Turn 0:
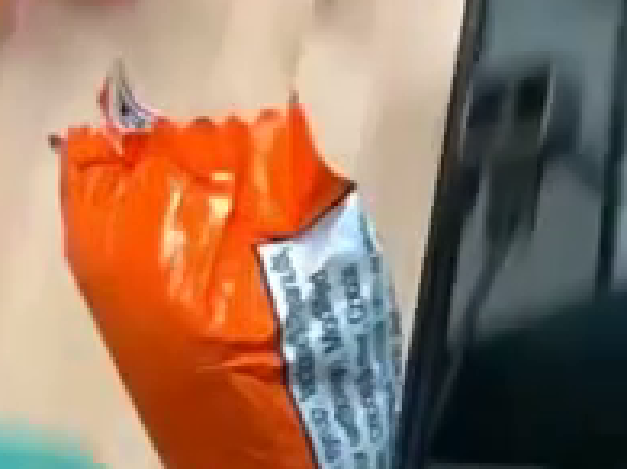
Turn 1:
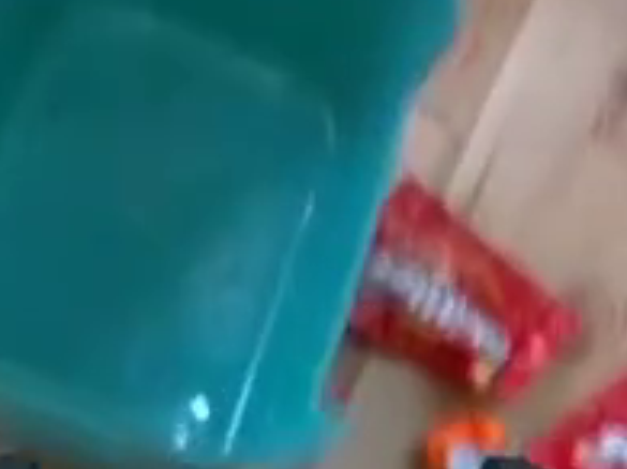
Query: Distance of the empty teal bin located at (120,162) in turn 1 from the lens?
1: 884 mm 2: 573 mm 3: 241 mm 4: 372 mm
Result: 4
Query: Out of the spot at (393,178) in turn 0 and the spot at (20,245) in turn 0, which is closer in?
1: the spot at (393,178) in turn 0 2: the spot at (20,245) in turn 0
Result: 2
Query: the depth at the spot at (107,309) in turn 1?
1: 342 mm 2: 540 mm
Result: 1
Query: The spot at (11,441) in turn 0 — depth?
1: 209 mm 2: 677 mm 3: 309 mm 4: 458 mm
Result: 3
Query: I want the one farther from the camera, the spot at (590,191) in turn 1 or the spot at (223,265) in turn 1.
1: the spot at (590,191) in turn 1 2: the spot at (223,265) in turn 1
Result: 1
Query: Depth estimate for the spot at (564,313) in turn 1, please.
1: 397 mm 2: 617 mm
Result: 1
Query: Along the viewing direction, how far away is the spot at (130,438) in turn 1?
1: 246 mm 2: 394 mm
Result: 1
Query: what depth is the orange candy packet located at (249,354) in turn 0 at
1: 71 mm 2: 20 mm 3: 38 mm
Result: 1
